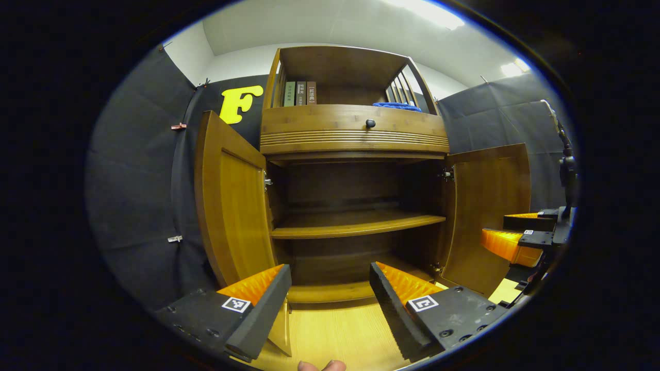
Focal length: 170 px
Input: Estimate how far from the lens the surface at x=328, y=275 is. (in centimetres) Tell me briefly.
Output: It's 59.8 cm away.
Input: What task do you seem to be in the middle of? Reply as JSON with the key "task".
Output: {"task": "working at a wooden cabinet with its doors open, perhaps opening or closing them"}
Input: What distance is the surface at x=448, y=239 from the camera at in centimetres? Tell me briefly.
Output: I'd estimate 39.4 cm.
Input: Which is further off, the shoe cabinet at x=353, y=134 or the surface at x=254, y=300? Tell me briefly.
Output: The shoe cabinet at x=353, y=134 lies farther out.
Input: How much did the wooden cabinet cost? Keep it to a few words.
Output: Can't tell from a photo.
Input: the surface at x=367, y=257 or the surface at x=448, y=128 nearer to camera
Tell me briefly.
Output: The surface at x=367, y=257, it seems.
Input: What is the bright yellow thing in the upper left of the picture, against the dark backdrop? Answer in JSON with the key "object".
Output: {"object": "a yellow letter F"}
